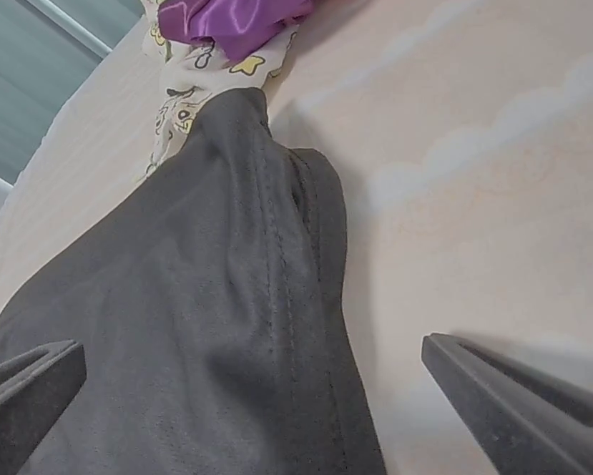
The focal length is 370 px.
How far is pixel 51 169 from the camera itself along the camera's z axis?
0.740 metres

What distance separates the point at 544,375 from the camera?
0.077 m

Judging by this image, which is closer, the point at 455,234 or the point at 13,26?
the point at 455,234

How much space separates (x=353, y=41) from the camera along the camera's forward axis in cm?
19.9

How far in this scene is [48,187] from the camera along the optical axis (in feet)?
2.087

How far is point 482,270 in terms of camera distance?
10.8 centimetres

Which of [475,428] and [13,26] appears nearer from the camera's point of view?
[475,428]

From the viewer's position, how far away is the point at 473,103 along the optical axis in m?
0.131

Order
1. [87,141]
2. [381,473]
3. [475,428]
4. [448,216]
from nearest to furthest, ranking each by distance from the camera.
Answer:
[475,428]
[381,473]
[448,216]
[87,141]

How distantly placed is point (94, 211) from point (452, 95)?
36.1 cm

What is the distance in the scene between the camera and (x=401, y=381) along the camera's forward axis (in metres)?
0.110

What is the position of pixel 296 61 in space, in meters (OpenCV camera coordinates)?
(0.002, -0.116, 0.229)

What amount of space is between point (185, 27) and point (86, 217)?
0.254 meters

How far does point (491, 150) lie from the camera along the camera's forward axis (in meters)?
0.120

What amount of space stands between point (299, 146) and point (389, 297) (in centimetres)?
9.6

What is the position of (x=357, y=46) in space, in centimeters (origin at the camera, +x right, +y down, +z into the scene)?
(3.7, -10.7, 19.4)

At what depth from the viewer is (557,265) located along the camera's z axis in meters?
0.094

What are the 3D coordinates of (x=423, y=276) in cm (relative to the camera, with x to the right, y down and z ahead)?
(4.1, 1.3, 12.0)

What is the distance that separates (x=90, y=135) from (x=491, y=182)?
65.7 centimetres

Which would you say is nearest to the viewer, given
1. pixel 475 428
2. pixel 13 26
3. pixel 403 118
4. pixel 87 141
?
pixel 475 428

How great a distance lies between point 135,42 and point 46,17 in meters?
1.015

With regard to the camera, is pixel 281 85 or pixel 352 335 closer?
pixel 352 335

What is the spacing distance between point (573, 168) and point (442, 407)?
0.256ft
